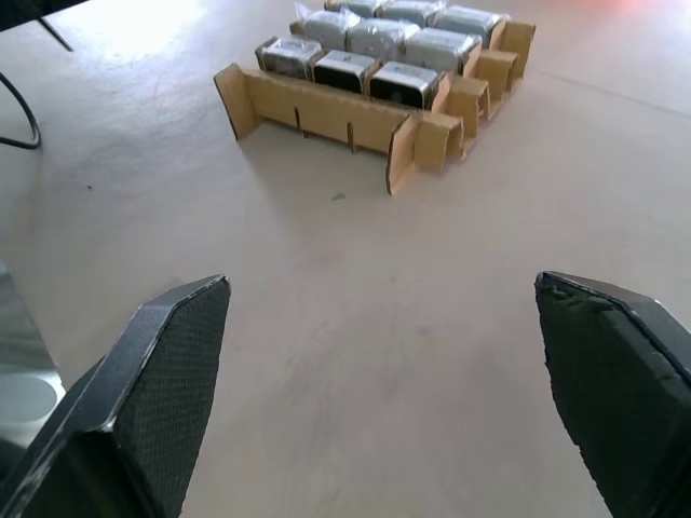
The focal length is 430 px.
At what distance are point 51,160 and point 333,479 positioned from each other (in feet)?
1.02

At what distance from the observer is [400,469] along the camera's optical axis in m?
0.16

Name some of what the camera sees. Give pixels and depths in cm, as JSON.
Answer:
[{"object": "tray", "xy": [417, 134], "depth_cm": 26.2}]

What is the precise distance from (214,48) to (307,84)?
0.19 m

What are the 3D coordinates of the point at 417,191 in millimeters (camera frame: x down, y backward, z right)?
(-41, -265, 48)

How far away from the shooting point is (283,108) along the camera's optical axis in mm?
303

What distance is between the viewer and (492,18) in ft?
0.96

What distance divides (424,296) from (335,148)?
0.14m

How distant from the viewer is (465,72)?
28.8 centimetres

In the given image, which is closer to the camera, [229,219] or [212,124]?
[229,219]

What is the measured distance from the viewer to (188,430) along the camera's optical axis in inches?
2.96

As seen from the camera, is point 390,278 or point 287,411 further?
point 390,278

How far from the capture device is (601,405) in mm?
73

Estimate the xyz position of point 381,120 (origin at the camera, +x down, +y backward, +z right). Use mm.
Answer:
(-85, -266, 26)

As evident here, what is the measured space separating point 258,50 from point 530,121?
0.664 feet

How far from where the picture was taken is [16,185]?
304 millimetres

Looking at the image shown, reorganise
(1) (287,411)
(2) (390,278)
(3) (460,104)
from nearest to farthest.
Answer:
(1) (287,411) → (2) (390,278) → (3) (460,104)

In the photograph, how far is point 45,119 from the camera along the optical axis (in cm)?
36.1
